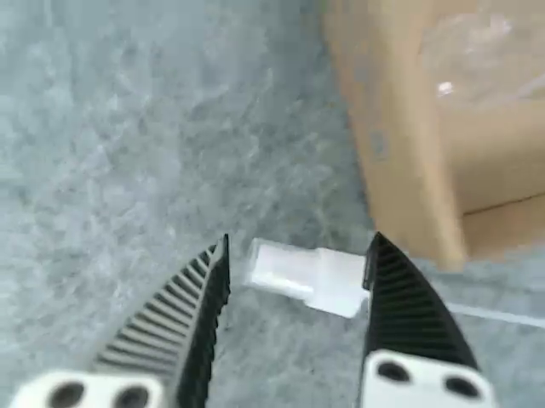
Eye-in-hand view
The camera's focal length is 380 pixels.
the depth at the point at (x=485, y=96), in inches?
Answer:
6.3
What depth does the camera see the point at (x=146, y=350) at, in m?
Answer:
0.084
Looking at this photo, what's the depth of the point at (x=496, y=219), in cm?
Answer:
15.0
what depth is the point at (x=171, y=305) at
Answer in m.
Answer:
0.098
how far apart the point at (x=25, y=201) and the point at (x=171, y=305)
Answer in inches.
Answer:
3.5
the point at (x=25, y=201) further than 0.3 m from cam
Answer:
no
